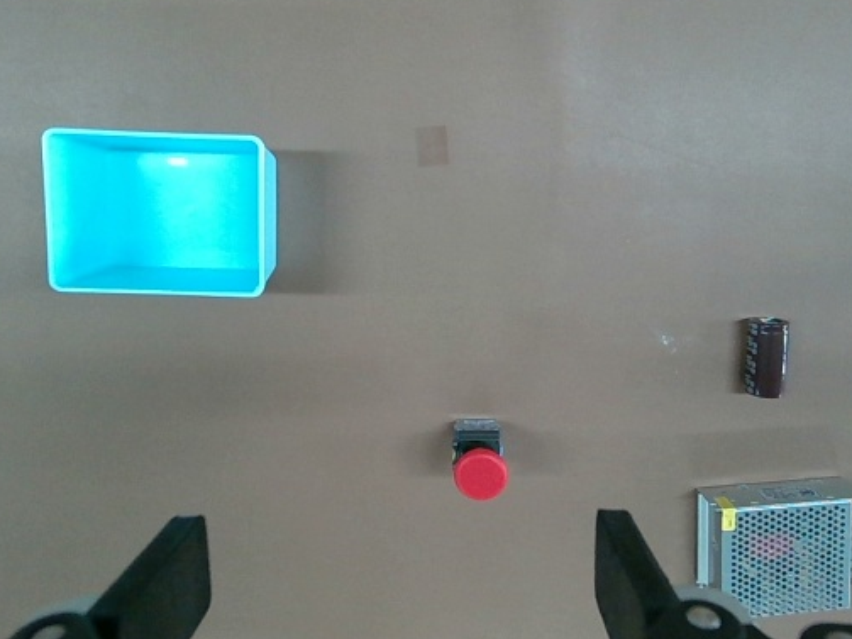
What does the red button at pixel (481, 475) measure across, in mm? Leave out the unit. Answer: 38
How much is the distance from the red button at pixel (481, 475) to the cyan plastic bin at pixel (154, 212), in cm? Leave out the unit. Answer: 32.2
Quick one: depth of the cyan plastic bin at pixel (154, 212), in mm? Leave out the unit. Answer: 512
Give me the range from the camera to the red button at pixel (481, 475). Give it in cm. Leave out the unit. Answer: 47.9
